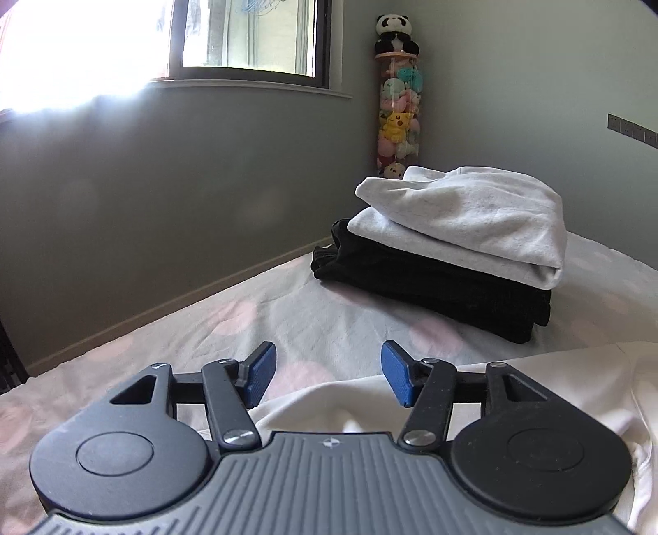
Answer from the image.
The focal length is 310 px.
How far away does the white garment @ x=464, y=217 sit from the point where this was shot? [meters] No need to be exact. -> Roughly 0.30 meters from the viewpoint.
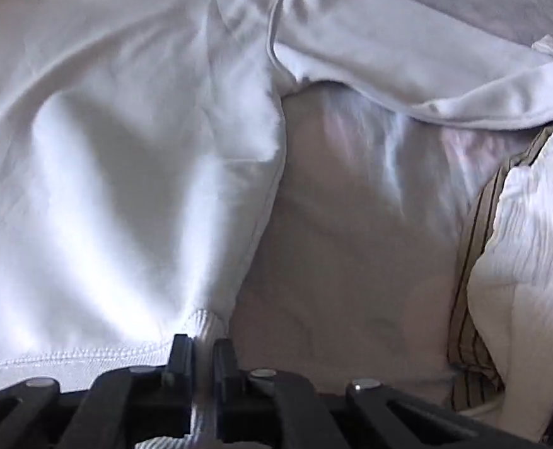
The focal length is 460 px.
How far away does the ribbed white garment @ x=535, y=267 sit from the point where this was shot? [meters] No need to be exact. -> Roughly 0.31 meters from the viewpoint.
